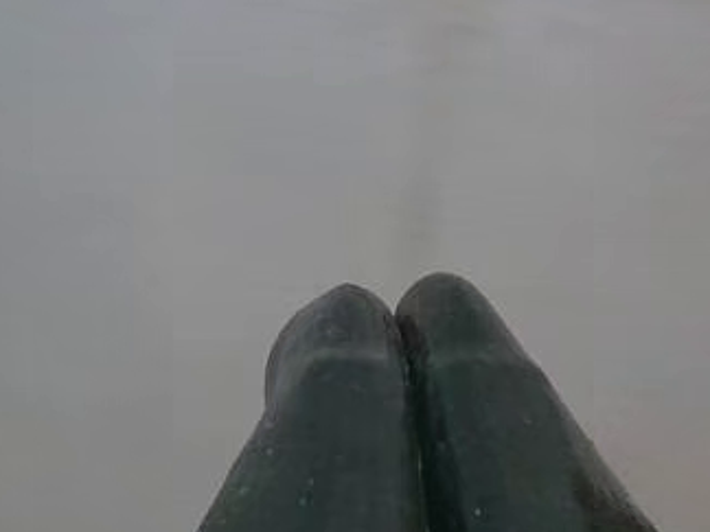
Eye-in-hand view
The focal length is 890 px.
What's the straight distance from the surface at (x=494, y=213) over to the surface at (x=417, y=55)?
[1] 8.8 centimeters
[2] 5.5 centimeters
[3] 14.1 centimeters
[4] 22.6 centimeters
1
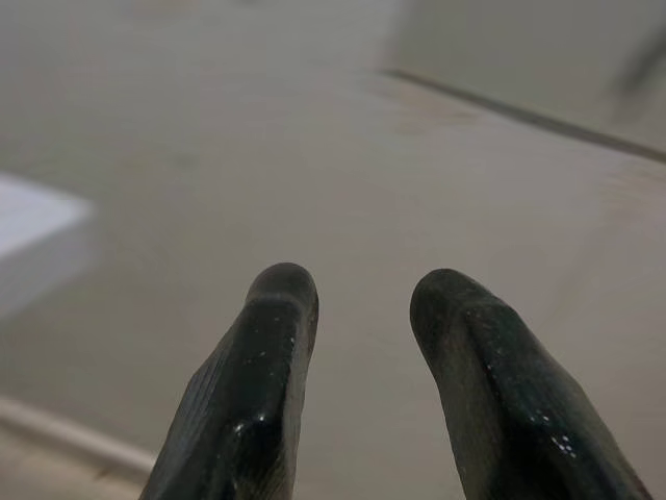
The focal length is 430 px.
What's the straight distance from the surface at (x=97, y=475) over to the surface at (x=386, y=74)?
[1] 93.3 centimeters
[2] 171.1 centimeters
1
